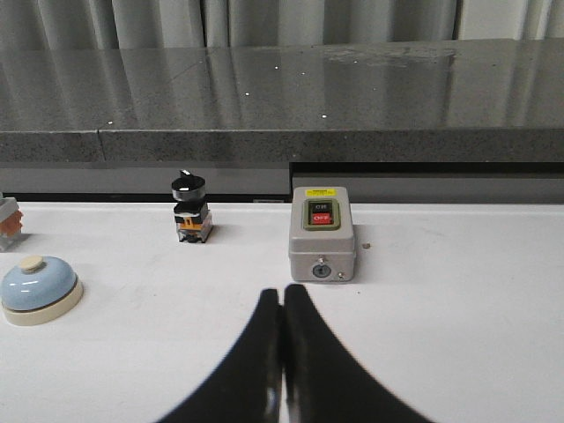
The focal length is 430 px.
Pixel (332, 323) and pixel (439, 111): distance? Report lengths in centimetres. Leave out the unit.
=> 30.0
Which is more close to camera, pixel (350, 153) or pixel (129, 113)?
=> pixel (350, 153)
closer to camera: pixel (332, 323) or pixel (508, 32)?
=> pixel (332, 323)
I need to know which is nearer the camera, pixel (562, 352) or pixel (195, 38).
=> pixel (562, 352)
